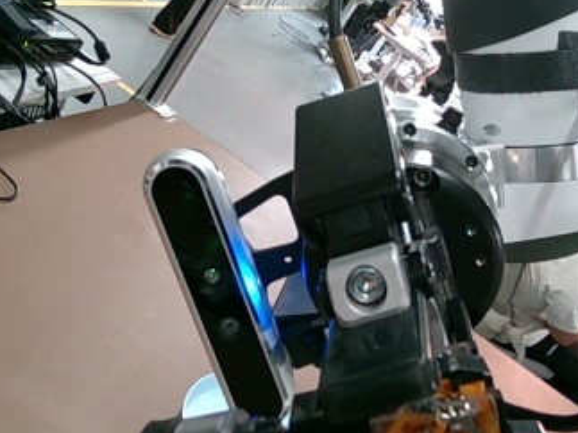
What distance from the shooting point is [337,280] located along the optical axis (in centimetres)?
16.0

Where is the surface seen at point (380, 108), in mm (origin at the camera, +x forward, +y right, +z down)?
(198, 27, -31)

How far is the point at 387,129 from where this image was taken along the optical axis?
0.187m

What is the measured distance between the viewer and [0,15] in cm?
113.7

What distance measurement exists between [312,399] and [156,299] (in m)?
0.733

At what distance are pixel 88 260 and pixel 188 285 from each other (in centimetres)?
68.1

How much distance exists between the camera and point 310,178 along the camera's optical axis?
0.181 metres

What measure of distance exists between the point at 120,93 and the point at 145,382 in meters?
0.786

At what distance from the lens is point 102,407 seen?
680mm

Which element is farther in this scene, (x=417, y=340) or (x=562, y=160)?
(x=562, y=160)

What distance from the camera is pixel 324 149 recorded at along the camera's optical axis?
19.0 centimetres

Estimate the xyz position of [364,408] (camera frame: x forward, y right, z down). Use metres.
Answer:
(0.136, 0.015, 0.037)

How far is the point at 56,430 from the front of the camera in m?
0.631

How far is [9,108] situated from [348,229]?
3.268 ft

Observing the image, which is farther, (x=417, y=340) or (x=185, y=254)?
(x=185, y=254)

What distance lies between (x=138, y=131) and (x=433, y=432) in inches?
45.41

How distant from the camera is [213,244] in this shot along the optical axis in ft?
0.655

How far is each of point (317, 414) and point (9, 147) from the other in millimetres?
908

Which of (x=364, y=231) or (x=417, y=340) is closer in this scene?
(x=417, y=340)

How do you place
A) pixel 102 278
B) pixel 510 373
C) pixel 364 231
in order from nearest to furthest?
pixel 364 231
pixel 102 278
pixel 510 373

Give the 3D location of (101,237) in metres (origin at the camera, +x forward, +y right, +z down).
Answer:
(0.906, -0.229, 0.024)

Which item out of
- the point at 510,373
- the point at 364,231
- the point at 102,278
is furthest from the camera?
the point at 510,373

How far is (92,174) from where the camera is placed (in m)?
1.029
